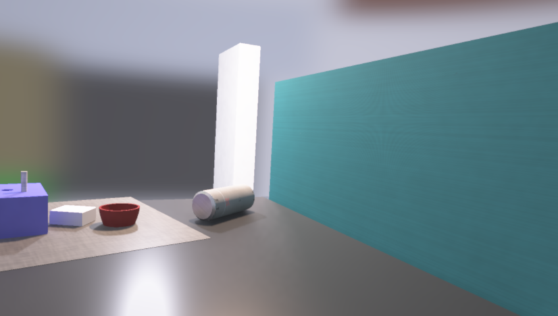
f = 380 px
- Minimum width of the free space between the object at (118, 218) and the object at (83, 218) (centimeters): 1.4
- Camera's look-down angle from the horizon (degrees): 4
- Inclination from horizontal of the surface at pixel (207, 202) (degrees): 89
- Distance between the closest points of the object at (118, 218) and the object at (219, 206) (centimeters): 8.8
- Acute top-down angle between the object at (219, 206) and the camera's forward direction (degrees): 29
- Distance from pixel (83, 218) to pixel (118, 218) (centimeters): 5.5
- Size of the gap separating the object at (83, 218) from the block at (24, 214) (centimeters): 0.7
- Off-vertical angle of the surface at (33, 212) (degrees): 0
